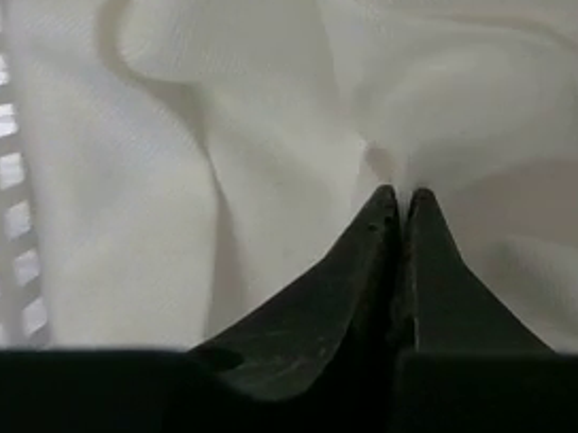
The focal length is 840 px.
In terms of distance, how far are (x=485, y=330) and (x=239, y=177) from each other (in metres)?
0.09

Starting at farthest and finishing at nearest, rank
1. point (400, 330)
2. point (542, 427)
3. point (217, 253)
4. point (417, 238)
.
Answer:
point (217, 253) > point (417, 238) > point (400, 330) > point (542, 427)

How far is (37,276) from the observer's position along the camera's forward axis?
0.589ft

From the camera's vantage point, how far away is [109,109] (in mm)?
162

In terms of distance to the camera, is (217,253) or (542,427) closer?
(542,427)

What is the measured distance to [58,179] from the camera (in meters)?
0.17

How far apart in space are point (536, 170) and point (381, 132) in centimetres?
3.0

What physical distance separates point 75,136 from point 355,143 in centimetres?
5.4

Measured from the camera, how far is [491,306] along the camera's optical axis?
92 millimetres

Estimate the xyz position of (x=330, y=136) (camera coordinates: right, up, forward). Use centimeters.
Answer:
(0.8, 1.5, 15.6)

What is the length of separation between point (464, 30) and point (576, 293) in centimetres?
5.3

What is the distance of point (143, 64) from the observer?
0.15 meters

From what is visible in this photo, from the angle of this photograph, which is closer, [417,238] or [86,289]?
[417,238]

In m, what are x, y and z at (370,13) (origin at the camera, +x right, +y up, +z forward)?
(0.014, 0.034, 0.139)

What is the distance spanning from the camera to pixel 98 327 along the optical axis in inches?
6.80

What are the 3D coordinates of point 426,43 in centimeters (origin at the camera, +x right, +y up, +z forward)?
(2.3, 2.9, 13.9)

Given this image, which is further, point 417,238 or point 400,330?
point 417,238

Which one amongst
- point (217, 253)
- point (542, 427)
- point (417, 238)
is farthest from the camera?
point (217, 253)

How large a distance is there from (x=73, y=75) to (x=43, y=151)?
1.8 centimetres

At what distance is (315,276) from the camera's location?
10.4 centimetres

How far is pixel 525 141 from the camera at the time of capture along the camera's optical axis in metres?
0.15

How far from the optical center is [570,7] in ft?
0.44
